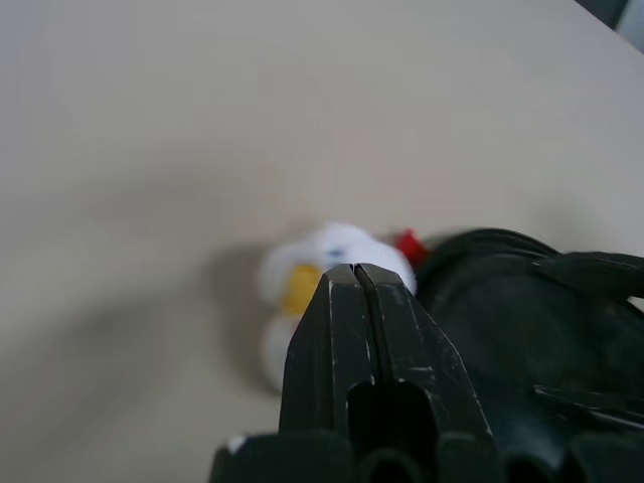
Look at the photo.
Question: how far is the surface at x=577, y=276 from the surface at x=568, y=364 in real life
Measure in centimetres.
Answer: ~4.7 cm

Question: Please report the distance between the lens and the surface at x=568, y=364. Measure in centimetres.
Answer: That's 18.8 cm.

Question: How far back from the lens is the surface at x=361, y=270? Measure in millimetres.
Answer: I'd estimate 86 mm.

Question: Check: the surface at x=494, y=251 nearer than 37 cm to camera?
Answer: yes

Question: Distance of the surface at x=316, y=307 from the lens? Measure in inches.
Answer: The camera is 2.9 in from the surface at x=316, y=307.

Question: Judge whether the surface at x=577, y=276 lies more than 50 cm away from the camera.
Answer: no

